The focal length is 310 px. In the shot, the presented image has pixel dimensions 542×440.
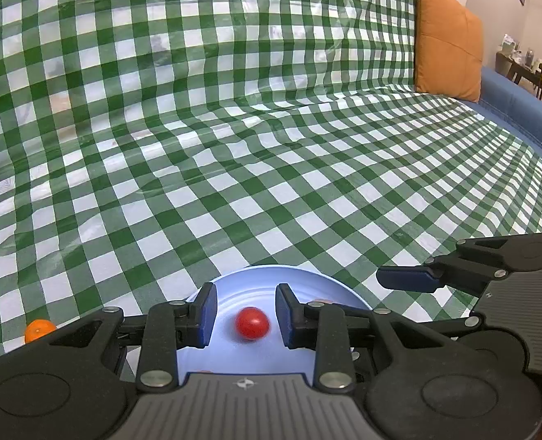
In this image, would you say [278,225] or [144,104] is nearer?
[278,225]

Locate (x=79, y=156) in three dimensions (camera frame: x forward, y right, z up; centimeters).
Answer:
(39.8, -29.6, 10.0)

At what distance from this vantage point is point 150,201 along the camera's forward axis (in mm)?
358

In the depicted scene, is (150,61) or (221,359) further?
(150,61)

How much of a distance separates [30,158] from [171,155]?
0.790 ft

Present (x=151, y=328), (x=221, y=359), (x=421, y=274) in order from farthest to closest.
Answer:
(x=221, y=359) > (x=421, y=274) > (x=151, y=328)

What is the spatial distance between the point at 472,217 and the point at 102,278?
0.541 meters

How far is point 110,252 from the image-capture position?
296 millimetres

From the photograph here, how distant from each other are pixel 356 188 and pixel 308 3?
442mm

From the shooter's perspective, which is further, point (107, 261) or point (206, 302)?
point (107, 261)

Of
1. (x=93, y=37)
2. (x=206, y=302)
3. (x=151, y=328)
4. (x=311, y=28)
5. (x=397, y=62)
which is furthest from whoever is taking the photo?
(x=397, y=62)

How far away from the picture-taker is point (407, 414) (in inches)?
1.85

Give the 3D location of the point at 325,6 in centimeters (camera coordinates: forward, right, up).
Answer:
(57.1, 13.5, 49.2)

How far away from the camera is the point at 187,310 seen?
0.105 metres

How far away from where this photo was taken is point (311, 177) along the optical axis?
17.23 inches

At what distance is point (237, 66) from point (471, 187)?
51.9cm

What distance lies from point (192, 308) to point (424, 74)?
108.8cm

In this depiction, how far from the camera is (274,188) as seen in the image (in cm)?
40.9

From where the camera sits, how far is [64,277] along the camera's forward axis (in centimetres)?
26.4

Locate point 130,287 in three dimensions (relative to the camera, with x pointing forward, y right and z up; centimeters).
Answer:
(27.5, -13.8, -6.8)

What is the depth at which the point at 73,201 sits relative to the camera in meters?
0.339

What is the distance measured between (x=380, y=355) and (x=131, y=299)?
10.05 inches

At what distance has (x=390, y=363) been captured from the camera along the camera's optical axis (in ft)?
0.218
